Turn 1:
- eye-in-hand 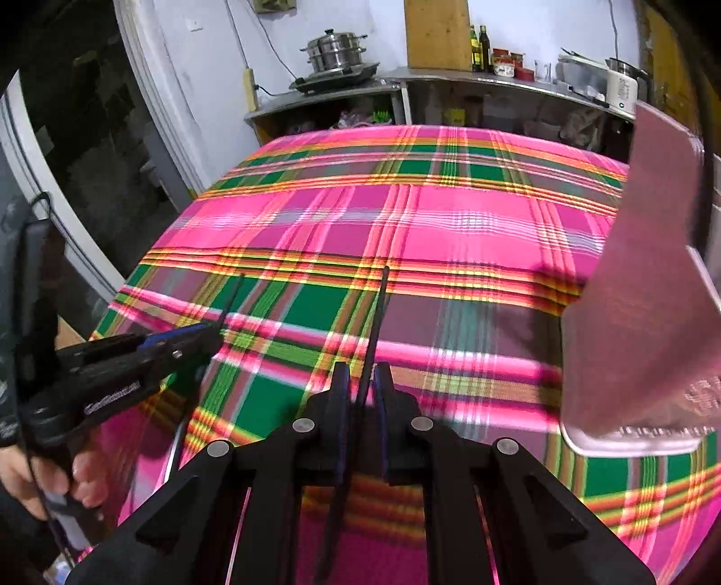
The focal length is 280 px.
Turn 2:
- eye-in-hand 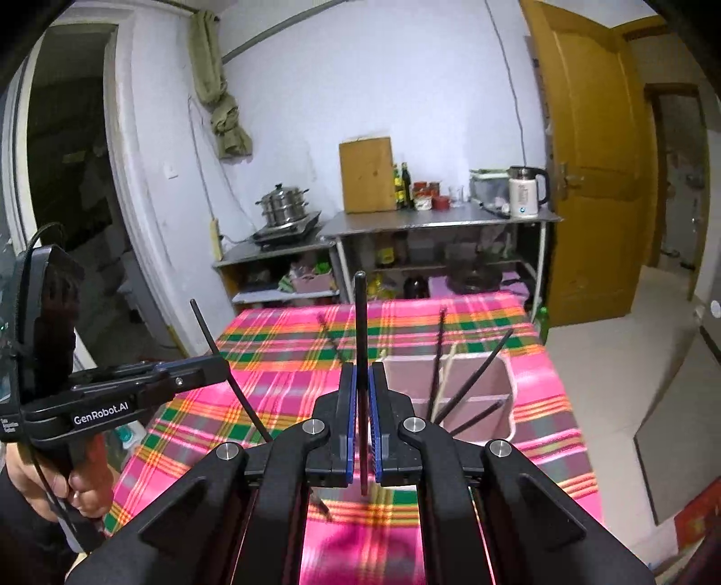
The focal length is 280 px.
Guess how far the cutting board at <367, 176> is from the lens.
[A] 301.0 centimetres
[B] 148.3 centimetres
B
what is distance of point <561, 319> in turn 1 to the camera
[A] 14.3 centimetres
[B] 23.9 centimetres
A
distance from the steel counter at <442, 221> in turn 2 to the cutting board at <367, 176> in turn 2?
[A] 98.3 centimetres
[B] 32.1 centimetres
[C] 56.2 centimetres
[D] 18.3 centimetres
C
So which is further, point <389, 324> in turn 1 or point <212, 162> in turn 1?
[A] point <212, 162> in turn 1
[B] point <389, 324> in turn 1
A
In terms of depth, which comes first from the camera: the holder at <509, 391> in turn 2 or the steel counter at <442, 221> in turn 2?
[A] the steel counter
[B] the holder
B
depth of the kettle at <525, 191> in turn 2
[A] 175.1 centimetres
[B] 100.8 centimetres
B
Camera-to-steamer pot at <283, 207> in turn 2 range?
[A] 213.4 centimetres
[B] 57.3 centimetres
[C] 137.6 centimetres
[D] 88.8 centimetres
C
